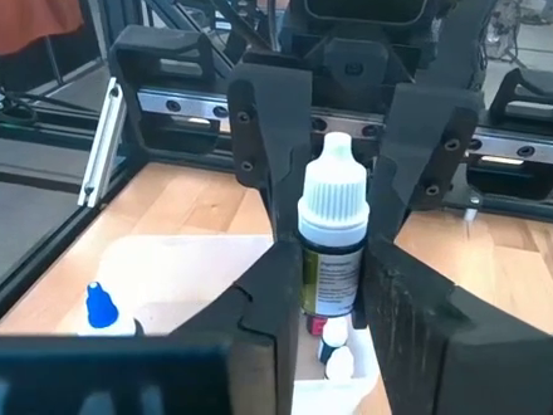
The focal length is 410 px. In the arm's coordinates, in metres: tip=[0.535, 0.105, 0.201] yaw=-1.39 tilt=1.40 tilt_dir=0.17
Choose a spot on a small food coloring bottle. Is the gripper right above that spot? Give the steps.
Small food coloring bottle: at (334, 245)
Going straight down, the gripper lands at: (335, 255)
Error right in the image ≈ -0.002 m
Error up in the image ≈ -0.008 m, ignoring height (the point only appears above the landing spot because of the viewpoint)
Image right, in the arm's axes = (cos(yaw), sin(yaw)) = (cos(-1.39), sin(-1.39)) = (0.180, -0.984)
Image up, in the arm's axes = (-sin(yaw), cos(yaw)) = (0.984, 0.180)
Move = error right · image right + error up · image up = -0.002 · (0.180, -0.984) + (-0.008) · (0.984, 0.180) = (-0.008, 0.001) m
New position = tip + move = (0.535, 0.105) + (-0.008, 0.001) = (0.527, 0.106) m
Distance to move = √((-0.008)² + 0.001²) = 0.008 m
Lined up (within 0.02 m)? 0.008 < 0.02, so yes
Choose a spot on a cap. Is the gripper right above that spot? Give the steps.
Cap: at (334, 201)
Going straight down, the gripper lands at: (335, 255)
Error right in the image ≈ -0.003 m
Error up in the image ≈ -0.007 m, ignoring height (the point only appears above the landing spot because of the viewpoint)
Image right, in the arm's axes = (cos(yaw), sin(yaw)) = (cos(-1.39), sin(-1.39)) = (0.180, -0.984)
Image up, in the arm's axes = (-sin(yaw), cos(yaw)) = (0.984, 0.180)
Move = error right · image right + error up · image up = -0.003 · (0.180, -0.984) + (-0.007) · (0.984, 0.180) = (-0.007, 0.002) m
New position = tip + move = (0.535, 0.105) + (-0.007, 0.002) = (0.528, 0.107) m
Distance to move = √((-0.007)² + 0.002²) = 0.007 m
Lined up (within 0.02 m)? 0.007 < 0.02, so yes
